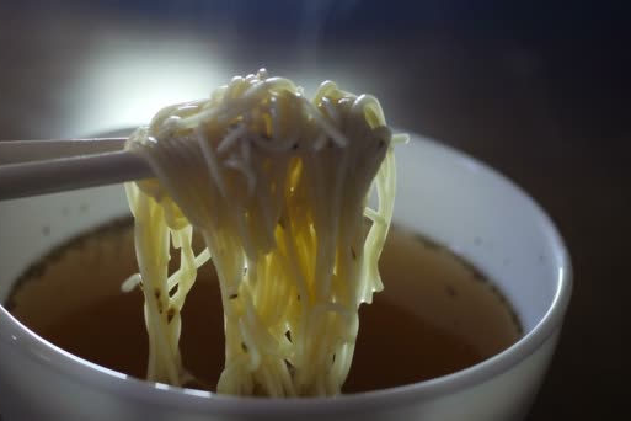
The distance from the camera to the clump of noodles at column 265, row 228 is 11 in.
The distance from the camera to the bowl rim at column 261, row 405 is 10 in.
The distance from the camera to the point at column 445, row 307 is 14 in.
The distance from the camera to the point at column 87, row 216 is 14 in.
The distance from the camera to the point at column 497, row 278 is 14 in.
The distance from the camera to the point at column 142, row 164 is 11 in.
